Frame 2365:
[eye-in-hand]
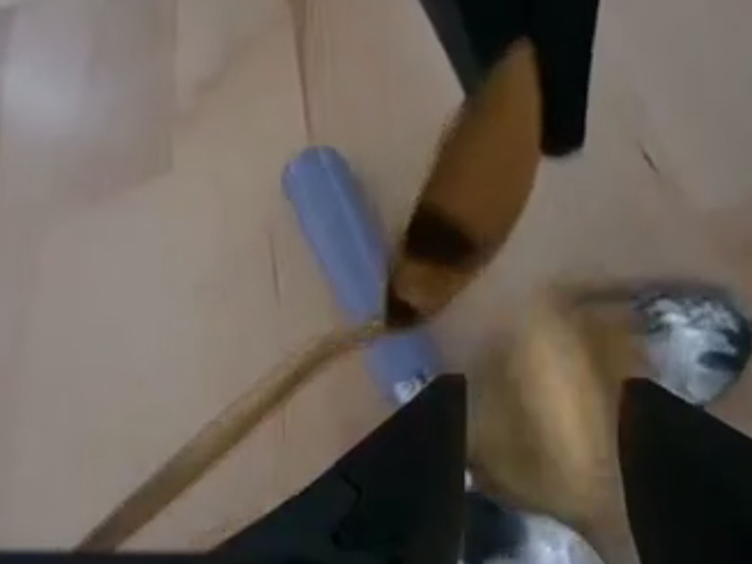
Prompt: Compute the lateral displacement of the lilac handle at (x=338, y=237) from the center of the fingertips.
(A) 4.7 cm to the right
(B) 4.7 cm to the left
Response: (B)

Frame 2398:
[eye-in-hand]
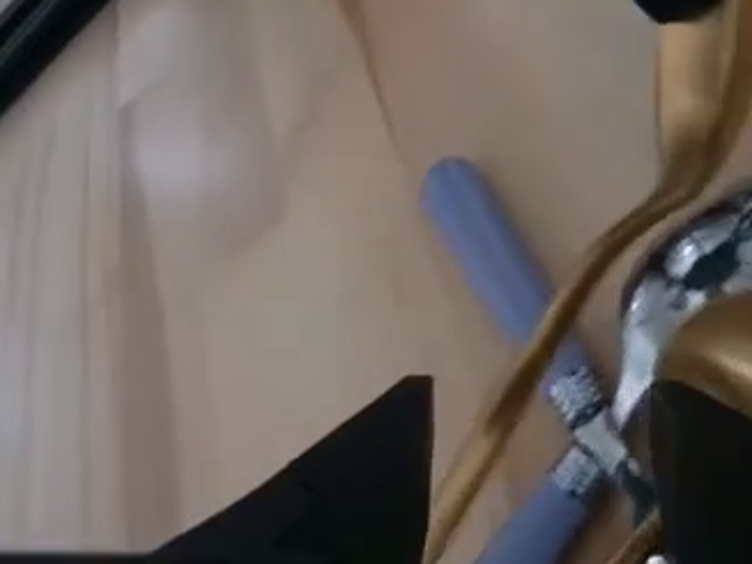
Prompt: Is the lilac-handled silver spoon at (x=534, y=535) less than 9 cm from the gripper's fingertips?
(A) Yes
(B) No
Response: (A)

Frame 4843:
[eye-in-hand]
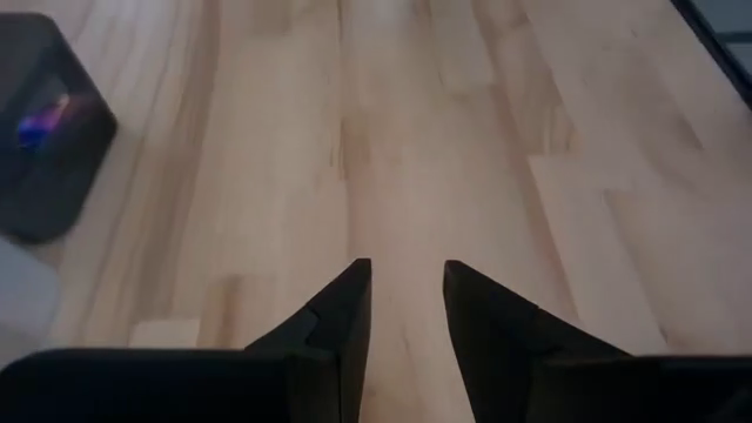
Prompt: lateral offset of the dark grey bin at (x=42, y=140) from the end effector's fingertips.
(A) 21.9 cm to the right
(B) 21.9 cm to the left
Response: (B)

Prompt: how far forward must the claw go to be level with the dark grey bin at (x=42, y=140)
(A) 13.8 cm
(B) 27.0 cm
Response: (A)

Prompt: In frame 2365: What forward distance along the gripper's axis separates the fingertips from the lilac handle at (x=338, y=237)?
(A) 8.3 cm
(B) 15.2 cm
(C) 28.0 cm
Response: (A)

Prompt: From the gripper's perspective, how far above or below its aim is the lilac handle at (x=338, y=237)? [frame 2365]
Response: 0.4 cm up.

